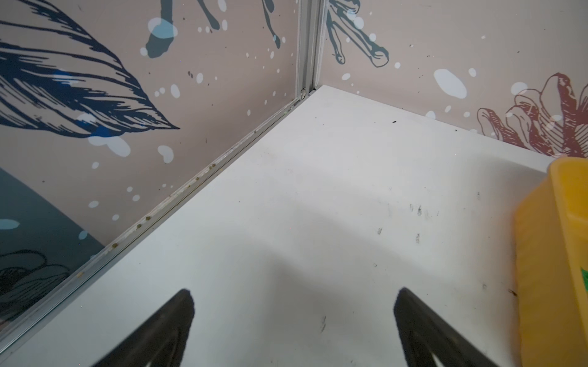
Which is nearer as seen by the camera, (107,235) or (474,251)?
(474,251)

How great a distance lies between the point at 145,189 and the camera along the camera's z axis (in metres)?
0.268

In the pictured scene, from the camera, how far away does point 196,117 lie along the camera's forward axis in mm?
291

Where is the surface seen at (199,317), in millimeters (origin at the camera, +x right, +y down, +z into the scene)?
(-77, 103, 171)

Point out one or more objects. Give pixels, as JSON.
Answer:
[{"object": "yellow tub", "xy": [549, 254]}]

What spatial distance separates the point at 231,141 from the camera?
14.67 inches

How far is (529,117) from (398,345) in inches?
16.14

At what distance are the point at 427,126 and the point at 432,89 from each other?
0.077 metres

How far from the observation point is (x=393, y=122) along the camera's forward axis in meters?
0.363

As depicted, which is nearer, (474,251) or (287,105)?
(474,251)

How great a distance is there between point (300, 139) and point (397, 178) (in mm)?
148

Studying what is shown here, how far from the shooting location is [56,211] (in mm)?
200

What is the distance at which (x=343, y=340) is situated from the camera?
166 mm

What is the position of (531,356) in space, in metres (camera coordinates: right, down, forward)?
(0.167, 0.114, 0.150)

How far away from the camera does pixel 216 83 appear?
29.6cm

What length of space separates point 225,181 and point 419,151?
0.939 ft

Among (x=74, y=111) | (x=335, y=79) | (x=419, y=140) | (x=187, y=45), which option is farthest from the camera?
(x=335, y=79)

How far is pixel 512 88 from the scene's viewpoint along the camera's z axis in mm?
329
